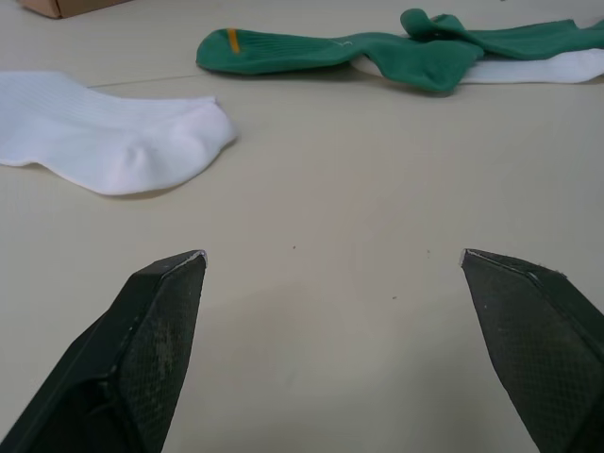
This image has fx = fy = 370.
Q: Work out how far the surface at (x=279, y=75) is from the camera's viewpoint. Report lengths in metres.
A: Maybe 0.297m.
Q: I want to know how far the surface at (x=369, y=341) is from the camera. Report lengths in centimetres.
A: Close to 12.3cm.
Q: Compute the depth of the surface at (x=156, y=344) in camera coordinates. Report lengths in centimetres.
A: It's about 6.7cm away.
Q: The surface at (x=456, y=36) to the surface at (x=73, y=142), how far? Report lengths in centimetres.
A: Just about 28.6cm.
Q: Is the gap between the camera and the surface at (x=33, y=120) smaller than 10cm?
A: Nope.
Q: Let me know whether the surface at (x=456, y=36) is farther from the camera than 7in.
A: Yep.
